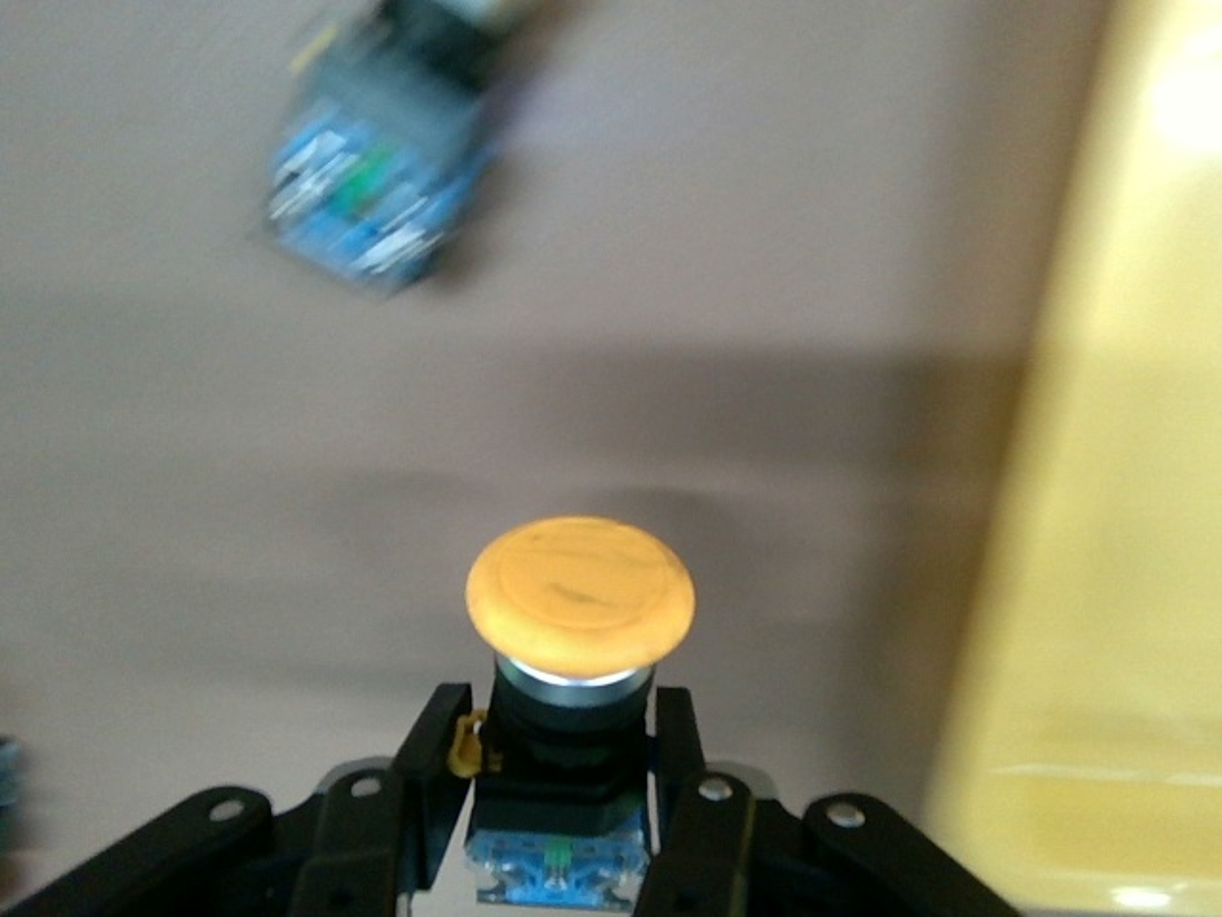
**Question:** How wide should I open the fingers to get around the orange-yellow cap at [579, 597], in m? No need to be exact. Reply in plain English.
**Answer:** The orange-yellow cap at [579, 597] has a width of 0.04 metres.

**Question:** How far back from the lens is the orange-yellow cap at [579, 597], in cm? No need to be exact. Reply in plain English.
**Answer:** The estimated depth of the orange-yellow cap at [579, 597] from the camera is 12 centimetres.

